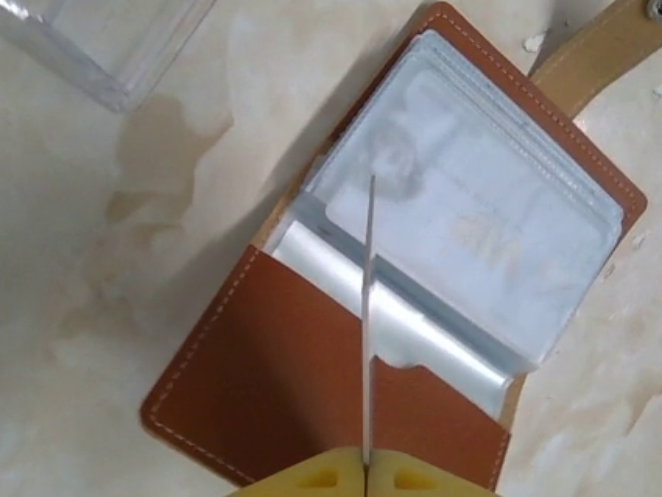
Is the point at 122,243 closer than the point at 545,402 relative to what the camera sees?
Yes

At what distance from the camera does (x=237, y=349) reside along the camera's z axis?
0.17 metres

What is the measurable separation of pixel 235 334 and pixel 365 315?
0.122 ft

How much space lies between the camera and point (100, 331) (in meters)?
0.18

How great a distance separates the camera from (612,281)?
21.8cm

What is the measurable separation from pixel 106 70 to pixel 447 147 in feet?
0.33

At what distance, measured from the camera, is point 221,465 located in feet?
0.53

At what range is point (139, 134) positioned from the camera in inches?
7.10

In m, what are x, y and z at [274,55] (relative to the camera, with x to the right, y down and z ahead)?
(-0.017, -0.058, 0.187)

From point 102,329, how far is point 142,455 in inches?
1.59

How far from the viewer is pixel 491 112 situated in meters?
0.19

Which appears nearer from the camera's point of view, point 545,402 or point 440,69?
point 440,69

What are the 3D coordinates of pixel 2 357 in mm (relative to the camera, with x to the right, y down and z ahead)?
(-93, 31, 177)

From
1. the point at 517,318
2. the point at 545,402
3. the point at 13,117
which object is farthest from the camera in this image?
the point at 545,402

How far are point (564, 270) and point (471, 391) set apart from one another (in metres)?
0.05

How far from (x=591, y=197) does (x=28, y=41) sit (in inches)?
7.00

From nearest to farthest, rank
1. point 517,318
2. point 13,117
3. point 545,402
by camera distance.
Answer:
point 13,117 → point 517,318 → point 545,402

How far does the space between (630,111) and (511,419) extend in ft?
0.38

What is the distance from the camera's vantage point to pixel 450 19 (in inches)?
7.63

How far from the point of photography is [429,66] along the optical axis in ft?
0.61

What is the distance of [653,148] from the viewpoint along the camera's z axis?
8.56 inches

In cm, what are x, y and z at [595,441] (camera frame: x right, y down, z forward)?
(9.9, 7.2, 22.1)

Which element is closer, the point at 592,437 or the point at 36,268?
the point at 36,268
